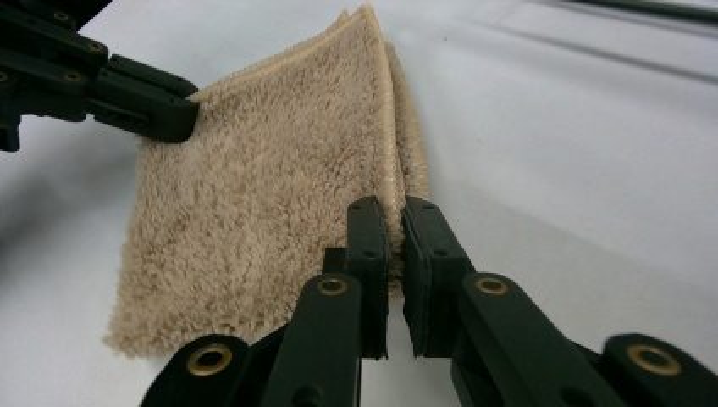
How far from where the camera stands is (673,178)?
115 mm

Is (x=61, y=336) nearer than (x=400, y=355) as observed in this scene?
No

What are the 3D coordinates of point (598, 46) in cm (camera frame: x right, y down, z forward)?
(9.6, -6.2, 14.5)

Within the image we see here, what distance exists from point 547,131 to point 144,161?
0.633 ft

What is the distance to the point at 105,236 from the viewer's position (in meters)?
0.191

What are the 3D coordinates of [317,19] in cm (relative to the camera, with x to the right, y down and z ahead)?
(-2.4, -10.8, 21.6)

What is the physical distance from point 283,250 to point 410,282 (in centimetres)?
6.0

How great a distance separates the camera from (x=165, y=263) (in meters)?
0.160

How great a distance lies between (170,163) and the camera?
0.187 m

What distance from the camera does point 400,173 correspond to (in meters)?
0.126

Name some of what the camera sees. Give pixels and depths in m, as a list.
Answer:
- towel (280, 211): 0.145 m

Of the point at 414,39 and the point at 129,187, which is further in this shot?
the point at 129,187

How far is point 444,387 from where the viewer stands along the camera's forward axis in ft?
0.359

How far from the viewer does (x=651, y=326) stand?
100 mm

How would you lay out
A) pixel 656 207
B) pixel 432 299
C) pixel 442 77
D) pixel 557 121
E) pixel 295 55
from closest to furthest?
pixel 432 299, pixel 656 207, pixel 557 121, pixel 442 77, pixel 295 55

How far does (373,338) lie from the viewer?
0.243 ft

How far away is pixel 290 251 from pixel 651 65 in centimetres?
14.8

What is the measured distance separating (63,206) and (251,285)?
0.546 ft
